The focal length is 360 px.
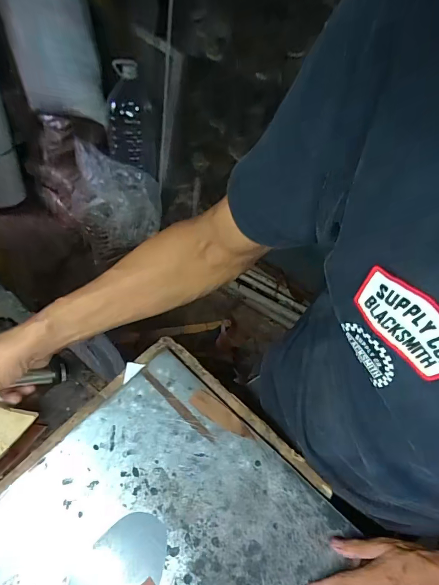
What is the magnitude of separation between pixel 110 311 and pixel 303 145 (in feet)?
0.809

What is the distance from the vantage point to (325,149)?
0.826 ft

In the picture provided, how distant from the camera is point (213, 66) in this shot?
1.502m

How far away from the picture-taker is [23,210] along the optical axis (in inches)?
75.14

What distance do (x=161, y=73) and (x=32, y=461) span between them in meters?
1.535

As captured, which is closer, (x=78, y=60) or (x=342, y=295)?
(x=342, y=295)

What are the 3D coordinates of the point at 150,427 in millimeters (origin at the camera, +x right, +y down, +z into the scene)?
(-94, 187, 443)

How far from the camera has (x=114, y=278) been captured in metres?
0.396

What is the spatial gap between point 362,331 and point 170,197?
1680 millimetres

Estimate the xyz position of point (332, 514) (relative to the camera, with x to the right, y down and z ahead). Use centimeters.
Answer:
(14.0, 28.1, 39.7)

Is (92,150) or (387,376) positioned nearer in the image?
(387,376)

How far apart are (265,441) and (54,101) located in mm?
1678

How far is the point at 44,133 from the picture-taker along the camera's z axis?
1709 mm

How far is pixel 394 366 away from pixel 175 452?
0.295m

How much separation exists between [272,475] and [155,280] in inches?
11.14

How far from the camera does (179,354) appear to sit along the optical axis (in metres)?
0.508

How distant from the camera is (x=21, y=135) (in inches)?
67.92

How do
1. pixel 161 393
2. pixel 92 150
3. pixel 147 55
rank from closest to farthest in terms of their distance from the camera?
1. pixel 161 393
2. pixel 147 55
3. pixel 92 150

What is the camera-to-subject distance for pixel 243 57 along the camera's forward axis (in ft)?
4.822

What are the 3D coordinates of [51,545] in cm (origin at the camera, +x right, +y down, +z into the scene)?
(-20.3, 30.6, 35.5)

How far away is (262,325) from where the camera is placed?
5.388 ft

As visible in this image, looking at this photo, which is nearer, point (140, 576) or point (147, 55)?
point (140, 576)

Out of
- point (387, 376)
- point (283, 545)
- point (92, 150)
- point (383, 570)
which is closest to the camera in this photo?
point (387, 376)
